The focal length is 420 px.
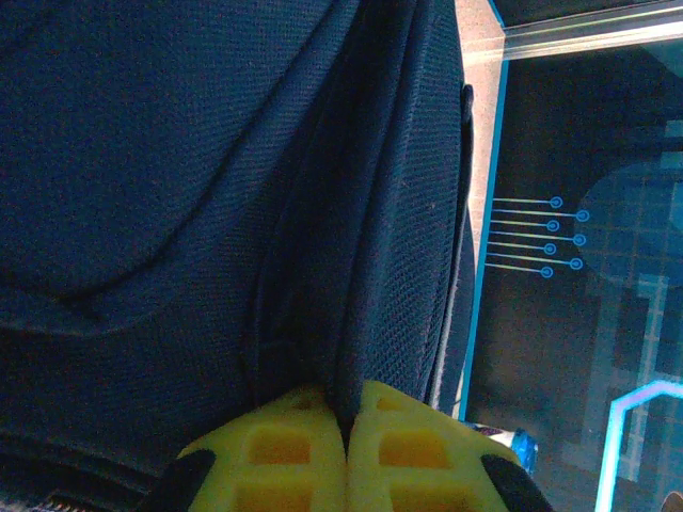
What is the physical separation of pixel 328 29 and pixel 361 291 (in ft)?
0.189

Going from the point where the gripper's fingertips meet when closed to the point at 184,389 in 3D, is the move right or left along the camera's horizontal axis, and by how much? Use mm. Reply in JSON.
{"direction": "left", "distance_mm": 32}

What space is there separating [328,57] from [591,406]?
0.714 m

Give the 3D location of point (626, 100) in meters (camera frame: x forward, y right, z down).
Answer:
(0.598, 0.416, -0.225)

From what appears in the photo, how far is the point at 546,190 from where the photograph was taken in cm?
66.0

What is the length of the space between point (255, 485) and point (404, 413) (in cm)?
3.0

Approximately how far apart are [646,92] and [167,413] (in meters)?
0.737

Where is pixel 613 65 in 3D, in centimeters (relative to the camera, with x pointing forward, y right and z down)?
(60.6, 40.1, -28.0)

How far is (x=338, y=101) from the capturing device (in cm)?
9.2

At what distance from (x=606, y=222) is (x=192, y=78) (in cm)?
68.5

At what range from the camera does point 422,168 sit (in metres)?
0.098

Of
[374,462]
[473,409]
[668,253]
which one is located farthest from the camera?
[473,409]

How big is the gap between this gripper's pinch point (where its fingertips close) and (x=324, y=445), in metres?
0.028

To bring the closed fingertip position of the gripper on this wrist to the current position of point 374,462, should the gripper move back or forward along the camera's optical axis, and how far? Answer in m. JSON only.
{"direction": "back", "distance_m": 0.033}

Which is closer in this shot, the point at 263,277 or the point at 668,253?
the point at 263,277

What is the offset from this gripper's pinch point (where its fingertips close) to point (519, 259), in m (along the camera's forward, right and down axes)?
(0.591, 0.293, -0.027)

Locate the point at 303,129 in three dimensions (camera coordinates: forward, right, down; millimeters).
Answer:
(91, -8, -27)

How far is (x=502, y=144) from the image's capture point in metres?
0.697

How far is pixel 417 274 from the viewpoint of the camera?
0.324 feet

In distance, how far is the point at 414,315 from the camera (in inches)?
3.88

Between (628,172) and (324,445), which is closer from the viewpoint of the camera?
(324,445)

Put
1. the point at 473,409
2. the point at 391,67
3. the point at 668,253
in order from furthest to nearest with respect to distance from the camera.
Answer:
the point at 473,409
the point at 668,253
the point at 391,67

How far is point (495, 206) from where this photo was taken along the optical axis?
705mm

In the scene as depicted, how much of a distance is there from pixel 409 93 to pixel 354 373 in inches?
2.26

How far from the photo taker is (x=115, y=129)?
0.069 metres

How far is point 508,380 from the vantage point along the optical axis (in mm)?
694

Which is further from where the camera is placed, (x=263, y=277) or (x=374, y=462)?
(x=263, y=277)
